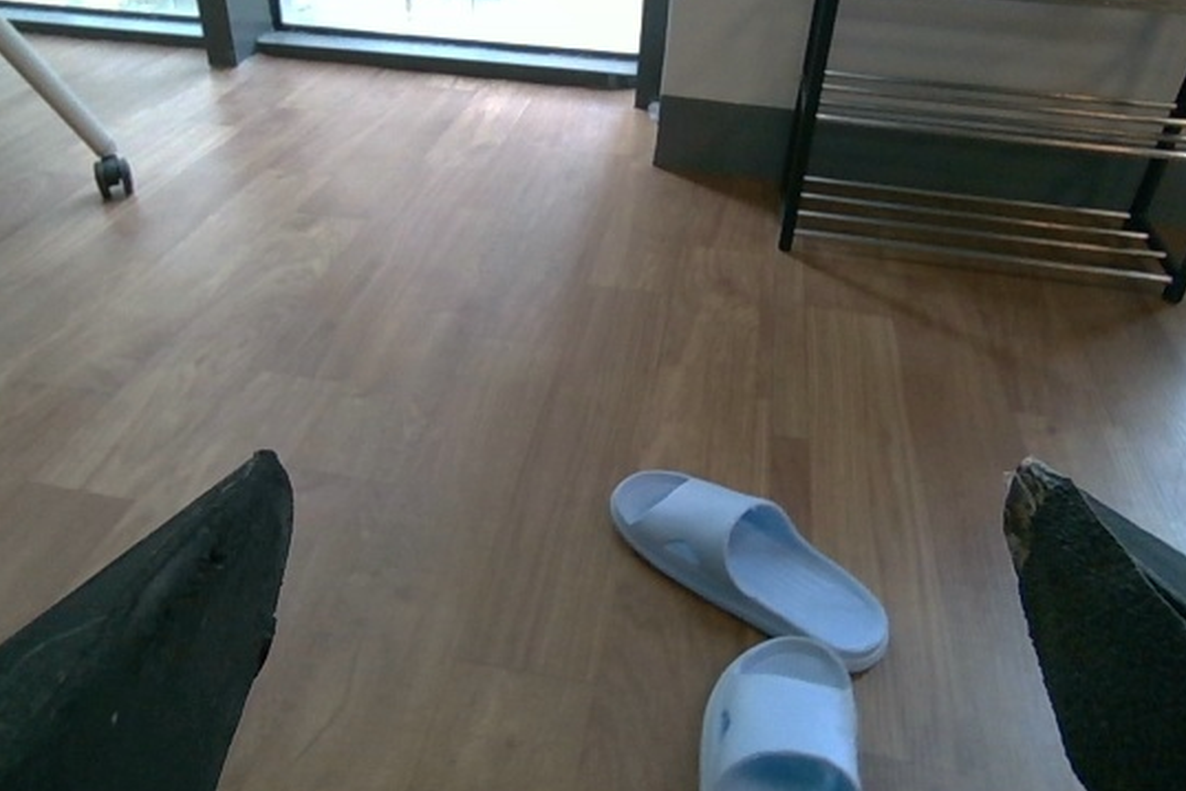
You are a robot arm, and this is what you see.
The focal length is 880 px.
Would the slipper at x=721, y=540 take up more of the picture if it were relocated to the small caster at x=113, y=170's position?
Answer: no
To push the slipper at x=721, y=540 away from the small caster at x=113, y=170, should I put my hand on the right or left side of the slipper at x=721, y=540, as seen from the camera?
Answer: left
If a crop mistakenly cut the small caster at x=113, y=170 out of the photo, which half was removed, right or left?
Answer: left
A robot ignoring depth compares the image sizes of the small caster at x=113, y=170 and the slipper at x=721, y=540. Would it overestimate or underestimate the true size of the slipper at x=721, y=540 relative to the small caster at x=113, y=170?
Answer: overestimate
